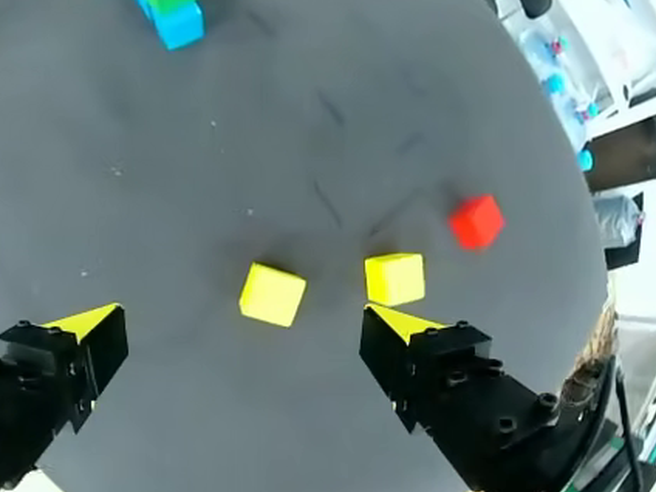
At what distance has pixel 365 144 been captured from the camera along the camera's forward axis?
23.6cm

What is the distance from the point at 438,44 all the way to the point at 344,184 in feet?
0.597

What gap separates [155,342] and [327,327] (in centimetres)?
11.9

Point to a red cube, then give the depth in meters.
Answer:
(477, 220), 0.233 meters

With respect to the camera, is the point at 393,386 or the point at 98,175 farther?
the point at 98,175

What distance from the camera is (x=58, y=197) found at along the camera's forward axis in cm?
16.7

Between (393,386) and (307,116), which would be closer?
(393,386)

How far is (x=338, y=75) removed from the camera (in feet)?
0.753

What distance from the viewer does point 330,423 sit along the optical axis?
236mm

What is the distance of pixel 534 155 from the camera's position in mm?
303

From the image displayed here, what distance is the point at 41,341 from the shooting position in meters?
0.054

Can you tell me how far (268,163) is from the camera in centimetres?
21.4

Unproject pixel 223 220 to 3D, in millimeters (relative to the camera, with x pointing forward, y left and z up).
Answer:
(205, 68, 16)

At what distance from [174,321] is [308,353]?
0.096m

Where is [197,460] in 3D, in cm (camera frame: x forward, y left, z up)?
(20.5, 8.9, -17.6)

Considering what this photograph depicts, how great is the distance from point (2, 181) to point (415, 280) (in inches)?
12.24

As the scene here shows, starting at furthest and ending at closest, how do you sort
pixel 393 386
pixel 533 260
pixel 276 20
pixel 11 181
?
pixel 533 260 > pixel 276 20 > pixel 11 181 > pixel 393 386

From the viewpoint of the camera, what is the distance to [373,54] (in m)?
0.240
